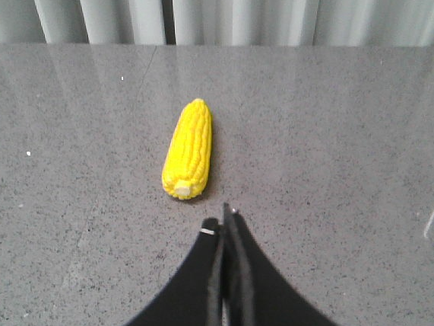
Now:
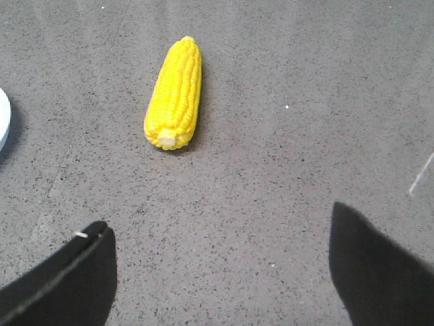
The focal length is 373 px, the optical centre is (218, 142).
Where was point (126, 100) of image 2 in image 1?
[145, 157]
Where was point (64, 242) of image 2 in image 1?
[91, 287]
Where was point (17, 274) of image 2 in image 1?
[51, 318]
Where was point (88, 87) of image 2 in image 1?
[111, 147]
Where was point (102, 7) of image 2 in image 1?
[122, 78]
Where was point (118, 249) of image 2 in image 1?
[142, 292]
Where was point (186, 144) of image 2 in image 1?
[200, 193]
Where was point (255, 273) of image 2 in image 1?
hidden
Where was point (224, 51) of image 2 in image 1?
[231, 109]
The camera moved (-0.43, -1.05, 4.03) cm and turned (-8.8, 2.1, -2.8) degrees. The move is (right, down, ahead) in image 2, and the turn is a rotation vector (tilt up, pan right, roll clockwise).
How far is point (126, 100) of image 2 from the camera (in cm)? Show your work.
In image 1: (145, 157)
Lens distortion: small
Corrected for the turn = (145, 157) rotated by (8.8, -2.1, 2.8) degrees = (131, 95)
Shift in x = 131 − 126 = 5 px, too small to triangulate
Depth ≈ 43.0 cm
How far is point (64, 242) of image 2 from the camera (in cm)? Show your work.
In image 1: (91, 287)
Lens distortion: small
Corrected for the turn = (91, 287) rotated by (8.8, -2.1, 2.8) degrees = (76, 219)
Shift in y = 219 − 242 = -23 px
Pixels from centre = 219 − 142 = 77 px
Depth = (focal length × move down − pixels from centre × move ahead) ÷ shift = (373 × (-1.05) − 77 × 4.03) ÷ (-23) = (-391.65 − 310.31) ÷ (-23) = -701.96 ÷ (-23) = 30.5 cm
